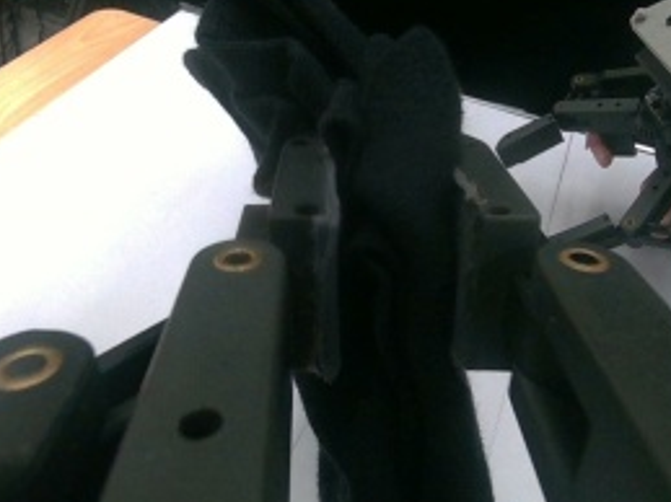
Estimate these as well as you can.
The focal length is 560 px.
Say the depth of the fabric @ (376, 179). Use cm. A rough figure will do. 10cm
